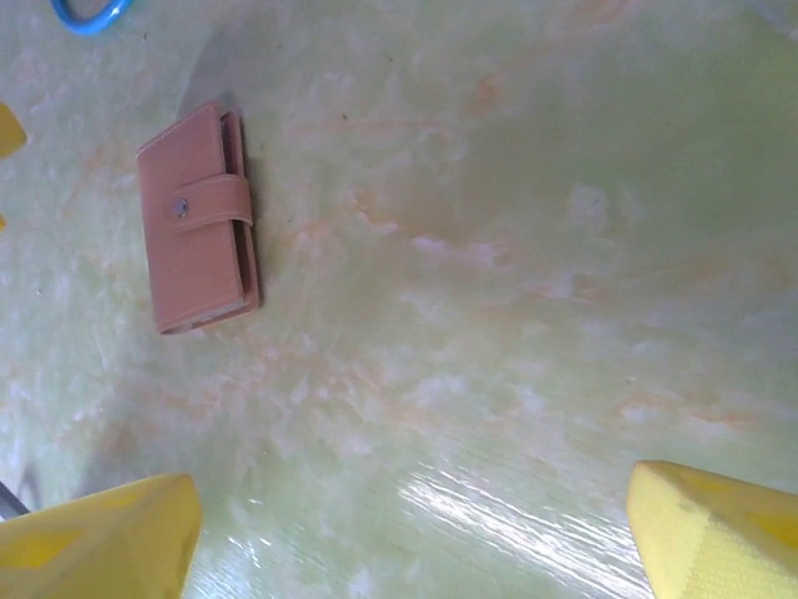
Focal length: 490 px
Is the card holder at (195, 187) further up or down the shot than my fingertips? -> The card holder at (195, 187) is further up in the shot.
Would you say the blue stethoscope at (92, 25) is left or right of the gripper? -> Horizontally, the blue stethoscope at (92, 25) is offset from the gripper to the left.
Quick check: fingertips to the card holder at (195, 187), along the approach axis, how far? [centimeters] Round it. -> The along-axis distance from the fingertips to the card holder at (195, 187) works out to 16 cm.
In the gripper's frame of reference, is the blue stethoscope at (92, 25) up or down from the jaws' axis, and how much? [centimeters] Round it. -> The up/down move of the end effector in its own frame that lines it up with the blue stethoscope at (92, 25) is 10 cm up.
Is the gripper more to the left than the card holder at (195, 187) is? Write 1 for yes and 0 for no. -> 0
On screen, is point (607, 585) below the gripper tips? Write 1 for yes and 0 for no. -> 1.
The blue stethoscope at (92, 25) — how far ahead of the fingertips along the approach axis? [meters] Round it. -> Projected onto the approach axis, the distance from the fingertips to the blue stethoscope at (92, 25) comes to 0.30 m.
